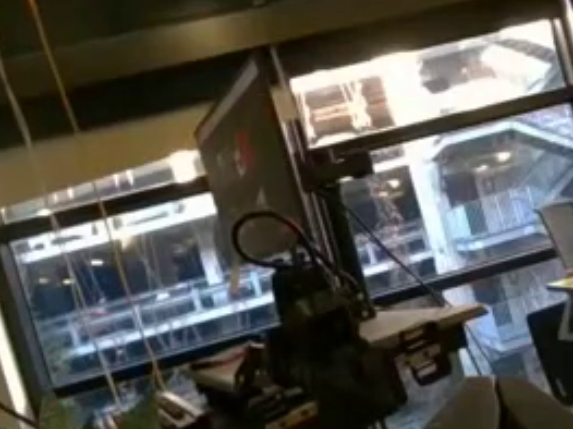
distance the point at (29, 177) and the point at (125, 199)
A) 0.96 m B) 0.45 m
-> B
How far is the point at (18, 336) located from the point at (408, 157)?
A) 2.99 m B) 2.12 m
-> B
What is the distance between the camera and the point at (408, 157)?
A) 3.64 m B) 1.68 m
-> A
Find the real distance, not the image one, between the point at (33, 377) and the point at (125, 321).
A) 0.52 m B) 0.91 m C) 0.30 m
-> A
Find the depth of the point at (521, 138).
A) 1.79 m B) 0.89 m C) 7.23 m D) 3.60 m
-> D
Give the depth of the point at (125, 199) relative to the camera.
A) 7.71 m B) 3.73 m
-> B
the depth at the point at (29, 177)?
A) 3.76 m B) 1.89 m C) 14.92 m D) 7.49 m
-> A
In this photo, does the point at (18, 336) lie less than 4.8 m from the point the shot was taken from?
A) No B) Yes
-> B
